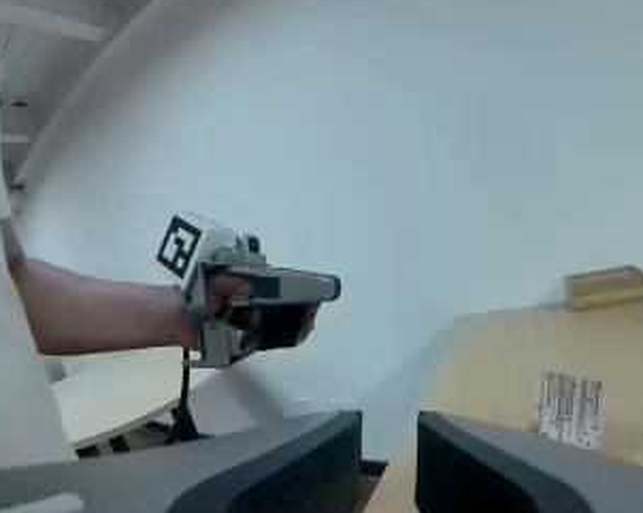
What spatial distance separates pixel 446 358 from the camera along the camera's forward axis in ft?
2.258

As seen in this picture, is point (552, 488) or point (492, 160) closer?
point (552, 488)

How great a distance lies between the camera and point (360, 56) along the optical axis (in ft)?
3.261

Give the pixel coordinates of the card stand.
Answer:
[569,407]

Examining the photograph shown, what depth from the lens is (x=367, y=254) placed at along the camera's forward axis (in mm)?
1089

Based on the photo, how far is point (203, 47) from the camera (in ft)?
4.363

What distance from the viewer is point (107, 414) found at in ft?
2.695

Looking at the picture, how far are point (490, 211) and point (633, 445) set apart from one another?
74.4 centimetres

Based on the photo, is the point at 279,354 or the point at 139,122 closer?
the point at 279,354

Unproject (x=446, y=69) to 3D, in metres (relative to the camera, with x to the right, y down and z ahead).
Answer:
(0.368, -0.591, 0.867)

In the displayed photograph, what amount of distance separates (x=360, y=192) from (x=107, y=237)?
1.702 m

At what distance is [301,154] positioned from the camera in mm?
1156

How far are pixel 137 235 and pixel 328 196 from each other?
1.212 meters

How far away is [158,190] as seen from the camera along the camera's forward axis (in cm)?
158.2

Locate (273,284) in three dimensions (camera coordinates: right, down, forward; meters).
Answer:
(-0.045, 0.025, 0.300)

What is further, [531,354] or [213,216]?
[213,216]

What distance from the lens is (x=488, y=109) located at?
0.827 metres

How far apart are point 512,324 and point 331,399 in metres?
0.810
